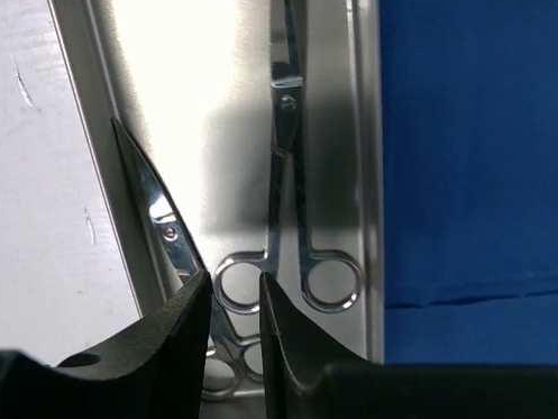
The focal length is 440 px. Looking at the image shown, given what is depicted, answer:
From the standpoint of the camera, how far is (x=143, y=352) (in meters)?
0.078

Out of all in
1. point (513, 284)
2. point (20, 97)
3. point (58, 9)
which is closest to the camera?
point (58, 9)

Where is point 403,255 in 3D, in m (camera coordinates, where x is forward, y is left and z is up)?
(0.182, -0.051, -0.019)

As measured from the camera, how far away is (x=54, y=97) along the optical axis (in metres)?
0.157

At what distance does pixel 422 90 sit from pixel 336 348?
4.23 inches

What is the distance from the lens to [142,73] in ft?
0.506

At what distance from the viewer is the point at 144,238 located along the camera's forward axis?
0.574 feet

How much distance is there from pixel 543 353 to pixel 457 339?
0.040m

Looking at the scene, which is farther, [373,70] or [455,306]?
[455,306]

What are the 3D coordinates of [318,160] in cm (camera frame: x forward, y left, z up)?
(16.7, -1.4, 1.8)

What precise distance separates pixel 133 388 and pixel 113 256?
131mm

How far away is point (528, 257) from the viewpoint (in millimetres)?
182

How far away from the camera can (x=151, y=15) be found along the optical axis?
0.147 m

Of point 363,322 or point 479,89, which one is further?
point 363,322

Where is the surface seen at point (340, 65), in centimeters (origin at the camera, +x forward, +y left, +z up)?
(15.4, -2.1, 4.9)

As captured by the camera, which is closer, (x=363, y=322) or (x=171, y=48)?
(x=171, y=48)

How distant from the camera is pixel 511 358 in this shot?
202mm

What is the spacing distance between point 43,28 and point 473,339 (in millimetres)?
213

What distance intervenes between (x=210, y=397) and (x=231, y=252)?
7.8 cm

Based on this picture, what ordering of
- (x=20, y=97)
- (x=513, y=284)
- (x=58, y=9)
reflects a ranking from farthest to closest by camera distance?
(x=513, y=284) → (x=20, y=97) → (x=58, y=9)

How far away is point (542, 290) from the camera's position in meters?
0.188

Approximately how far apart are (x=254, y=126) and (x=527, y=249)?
0.120 m

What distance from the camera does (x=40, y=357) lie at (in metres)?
0.204
